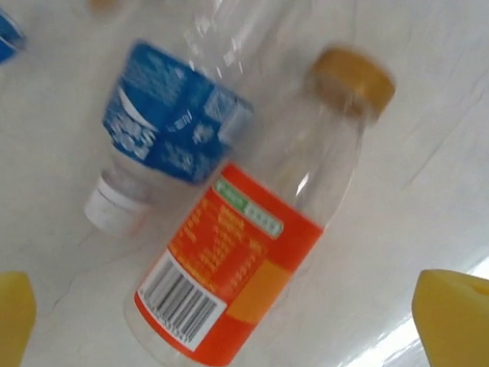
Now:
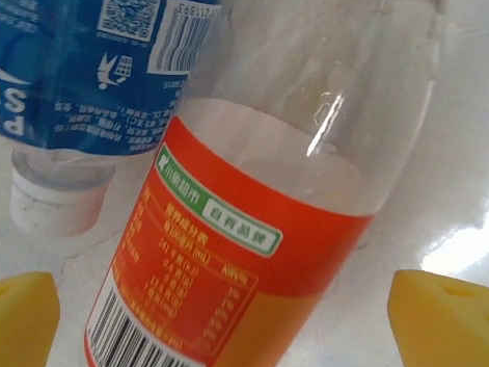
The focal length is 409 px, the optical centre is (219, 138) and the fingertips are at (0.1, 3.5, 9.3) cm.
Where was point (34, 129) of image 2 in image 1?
[150, 157]
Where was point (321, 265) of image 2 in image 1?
[297, 250]
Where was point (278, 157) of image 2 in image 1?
[284, 189]
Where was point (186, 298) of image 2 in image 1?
[224, 260]
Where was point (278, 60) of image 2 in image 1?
[287, 145]
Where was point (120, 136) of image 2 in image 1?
[192, 171]
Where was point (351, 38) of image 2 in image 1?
[320, 141]
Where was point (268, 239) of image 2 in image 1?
[276, 228]
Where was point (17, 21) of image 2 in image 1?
[162, 98]
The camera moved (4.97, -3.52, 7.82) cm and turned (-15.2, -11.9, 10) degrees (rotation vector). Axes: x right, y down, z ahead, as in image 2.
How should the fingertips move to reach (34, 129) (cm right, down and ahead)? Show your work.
Match in image 1: (150, 157)
Lens distortion: small
Without the rotation = (150, 157) rotated by (15.2, 11.9, -10) degrees = (230, 52)
Parallax in x = 230 - 34 = 196 px
Pixels from centre = 230 - 219 = 11 px
Depth = (focal length * move right - pixels from centre * move ahead) / parallax = (409 * 4.97 - 11 * 7.82) / 196 = (2032.73 - 86.02) / 196 = 1946.71 / 196 = 9.9 cm
Right of the camera = (x - centre x) * depth / focal length = (34 - 219) * 9.9 / 409 = -4.5 cm
Down from the camera = (y - centre y) * depth / focal length = (129 - 138) * 9.9 / 409 = -0.2 cm
Offset = (right, down, depth) - fingertips = (-4.5, -0.2, 9.9) - (0.1, 3.5, 9.3) = (-4.6, -3.7, 0.6) cm
Between the fingers? no
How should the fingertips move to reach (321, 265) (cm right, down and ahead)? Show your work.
Match in image 1: (297, 250)
Lens distortion: small
Without the rotation = (297, 250) rotated by (15.2, 11.9, -10) degrees = (396, 119)
Parallax in y = 119 - 265 = -146 px
Pixels from centre = 119 - 138 = -19 px
Depth = (focal length * move down - pixels from centre * move ahead) / parallax = (409 * (-3.52) - (-19) * 7.82) / (-146) = (-1439.68 - (-148.58)) / (-146) = -1291.1 / (-146) = 8.8 cm
Right of the camera = (x - centre x) * depth / focal length = (321 - 219) * 8.8 / 409 = 2.2 cm
Down from the camera = (y - centre y) * depth / focal length = (265 - 138) * 8.8 / 409 = 2.7 cm
Offset = (right, down, depth) - fingertips = (2.2, 2.7, 8.8) - (0.1, 3.5, 9.3) = (2.1, -0.8, -0.5) cm
Between the fingers? maybe
